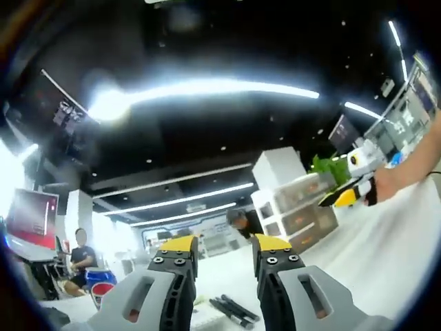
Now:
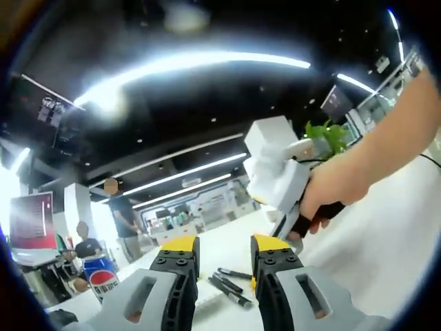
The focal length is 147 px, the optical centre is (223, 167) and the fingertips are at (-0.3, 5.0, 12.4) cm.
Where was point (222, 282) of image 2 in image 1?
[224, 306]
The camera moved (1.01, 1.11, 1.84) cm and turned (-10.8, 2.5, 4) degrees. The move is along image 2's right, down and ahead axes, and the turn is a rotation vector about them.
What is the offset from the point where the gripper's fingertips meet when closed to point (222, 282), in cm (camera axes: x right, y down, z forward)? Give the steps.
Same point in image 1: (224, 306)
Lens distortion: too large to triangulate
Depth ≈ 19.6 cm
Right of the camera ≈ -0.2 cm
Down from the camera ≈ 19.7 cm
From the fingertips = (right, down, depth) - fingertips = (-0.2, 19.7, 19.6) - (-0.3, 5.0, 12.4) = (0.1, 14.7, 7.2) cm
Between the fingers? no
